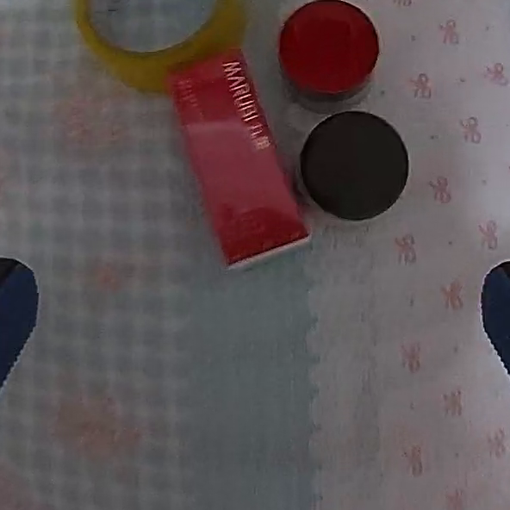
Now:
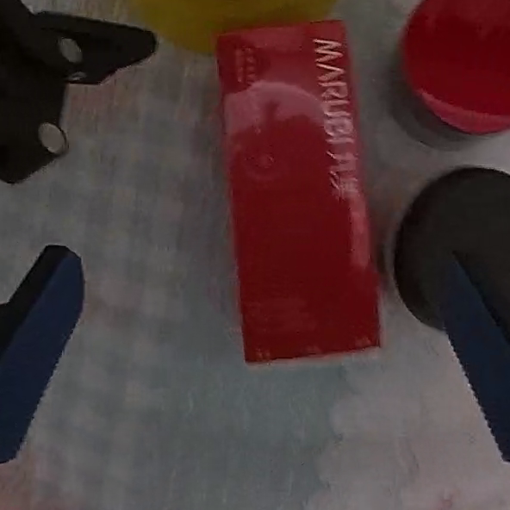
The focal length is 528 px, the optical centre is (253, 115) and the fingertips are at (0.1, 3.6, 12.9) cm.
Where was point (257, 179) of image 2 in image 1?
[208, 156]
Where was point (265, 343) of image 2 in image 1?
[237, 250]
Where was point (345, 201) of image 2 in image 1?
[264, 160]
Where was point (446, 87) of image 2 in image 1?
[309, 72]
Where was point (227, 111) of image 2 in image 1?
[183, 123]
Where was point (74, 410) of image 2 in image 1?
[132, 349]
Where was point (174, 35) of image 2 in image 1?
[143, 85]
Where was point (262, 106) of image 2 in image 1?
[201, 113]
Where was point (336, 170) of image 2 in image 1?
[254, 143]
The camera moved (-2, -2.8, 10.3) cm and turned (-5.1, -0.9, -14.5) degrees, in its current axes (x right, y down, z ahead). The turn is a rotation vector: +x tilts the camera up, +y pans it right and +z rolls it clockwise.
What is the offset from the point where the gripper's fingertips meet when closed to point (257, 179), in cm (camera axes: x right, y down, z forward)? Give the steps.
Same point in image 1: (208, 156)
Lens distortion: small
Without the rotation = (208, 156) rotated by (5.1, 0.9, 14.5) degrees = (213, 98)
Disparity in y = 98 − 179 = -81 px
Pixels from centre = 98 − 115 = -17 px
Depth = (focal length × move down − pixels from centre × move ahead) ÷ disparity = (528 × (-2.8) − (-17) × 10.3) ÷ (-81) = (-1478.4 − (-175.1)) ÷ (-81) = -1303.3 ÷ (-81) = 16.1 cm
Right of the camera = (x − centre x) × depth ÷ focal length = (257 − 253) × 16.1 ÷ 528 = 0.1 cm
Down from the camera = (y − centre y) × depth ÷ focal length = (179 − 115) × 16.1 ÷ 528 = 2.0 cm
From the fingertips = (right, down, depth) − fingertips = (0.1, 2.0, 16.1) − (0.1, 3.6, 12.9) = (0.0, -1.6, 3.2) cm
Would closing now pinch that exact spot? no
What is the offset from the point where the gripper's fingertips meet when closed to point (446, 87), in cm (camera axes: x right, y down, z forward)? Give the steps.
Same point in image 1: (309, 72)
Lens distortion: too large to triangulate
Estimated depth ≈ 15.9 cm
Right of the camera ≈ 6.1 cm
Down from the camera ≈ -0.9 cm
From the fingertips = (right, down, depth) − fingertips = (6.1, -0.9, 15.9) − (0.1, 3.6, 12.9) = (6.0, -4.5, 3.0) cm
Would closing now pinch that exact spot? no
